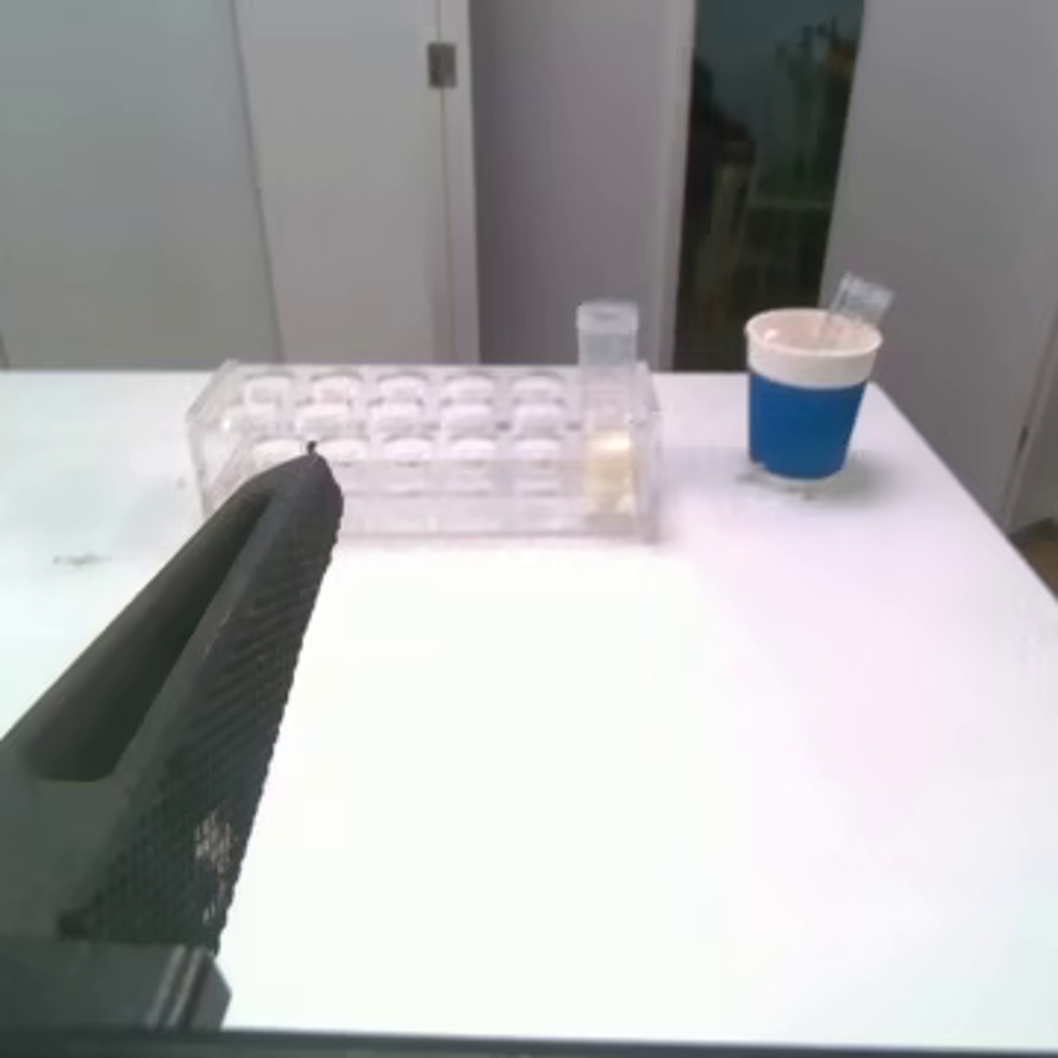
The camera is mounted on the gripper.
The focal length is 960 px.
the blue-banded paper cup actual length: 10.2 centimetres
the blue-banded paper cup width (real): 6.4 centimetres
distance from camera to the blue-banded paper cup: 57.1 centimetres
